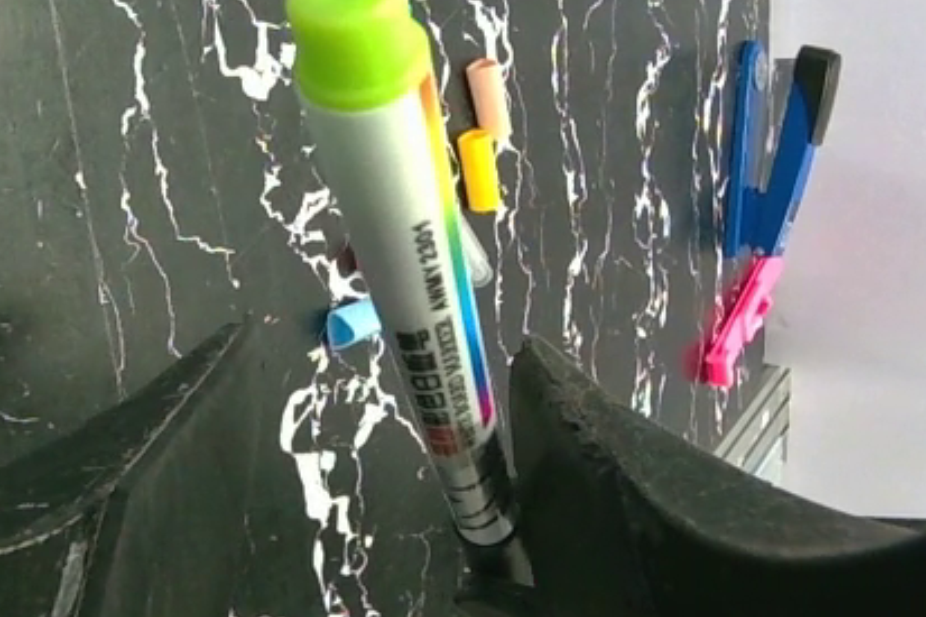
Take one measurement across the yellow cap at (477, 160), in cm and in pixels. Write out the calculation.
True span ≈ 3.2 cm
Edges: (474, 128), (482, 211)
Span in the image = sqrt((482 - 474)^2 + (211 - 128)^2) = 83 px
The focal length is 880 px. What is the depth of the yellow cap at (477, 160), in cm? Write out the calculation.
Distance = focal length * true span / span in the image = 880 * 3.2 / 83 = 33.9 cm
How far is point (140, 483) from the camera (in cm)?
8.2
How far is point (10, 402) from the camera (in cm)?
20.2
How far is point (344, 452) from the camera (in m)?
0.30
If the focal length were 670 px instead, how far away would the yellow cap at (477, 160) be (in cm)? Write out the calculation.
Distance = focal length * true span / span in the image = 670 * 3.2 / 83 = 25.8 cm
